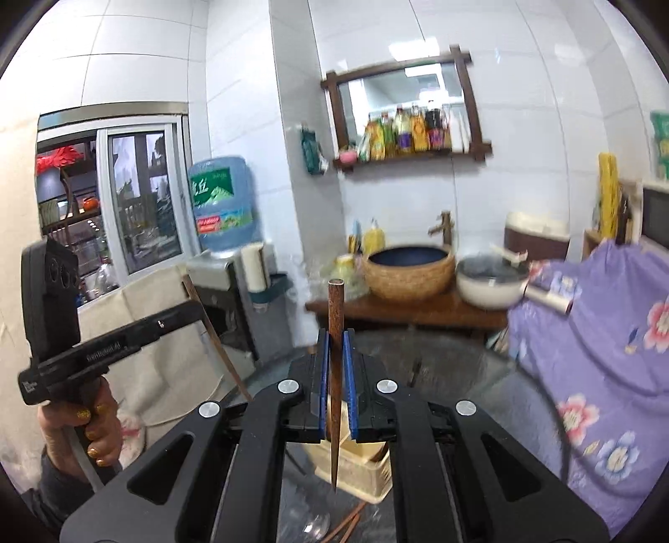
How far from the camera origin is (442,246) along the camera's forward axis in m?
1.130

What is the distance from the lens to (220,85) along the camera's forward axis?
3.234 ft

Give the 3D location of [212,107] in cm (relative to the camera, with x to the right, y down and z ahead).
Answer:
(-64.7, -86.5, 105.9)

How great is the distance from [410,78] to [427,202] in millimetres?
638

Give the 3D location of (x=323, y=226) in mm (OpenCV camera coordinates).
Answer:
(-47, -205, 1204)

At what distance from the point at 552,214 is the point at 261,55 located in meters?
1.515

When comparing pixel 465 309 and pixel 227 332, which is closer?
pixel 465 309

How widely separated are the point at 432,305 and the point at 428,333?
17.7cm

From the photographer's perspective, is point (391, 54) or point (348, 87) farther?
point (348, 87)

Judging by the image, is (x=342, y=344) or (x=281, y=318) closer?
(x=342, y=344)

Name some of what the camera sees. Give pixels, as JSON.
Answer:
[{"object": "spoon", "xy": [314, 526]}, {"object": "purple flowered cloth", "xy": [594, 343]}]

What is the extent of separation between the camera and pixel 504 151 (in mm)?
879

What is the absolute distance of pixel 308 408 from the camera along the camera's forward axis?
2.77 inches

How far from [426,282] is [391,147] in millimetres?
640

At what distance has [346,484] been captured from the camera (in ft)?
1.012

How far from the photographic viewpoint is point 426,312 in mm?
843

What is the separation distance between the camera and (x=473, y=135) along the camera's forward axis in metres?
0.897

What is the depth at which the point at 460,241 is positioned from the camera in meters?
1.122
